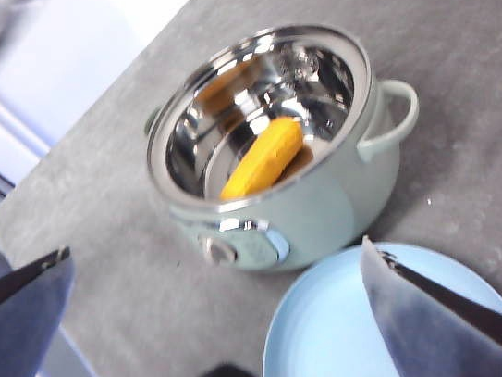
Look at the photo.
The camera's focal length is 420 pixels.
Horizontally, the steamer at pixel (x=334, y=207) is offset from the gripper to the right.
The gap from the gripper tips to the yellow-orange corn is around 299 millimeters.
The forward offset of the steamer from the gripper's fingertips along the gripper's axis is 212 millimeters.
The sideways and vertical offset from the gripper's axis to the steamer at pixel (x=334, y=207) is 99 millimeters right and 83 millimeters down.
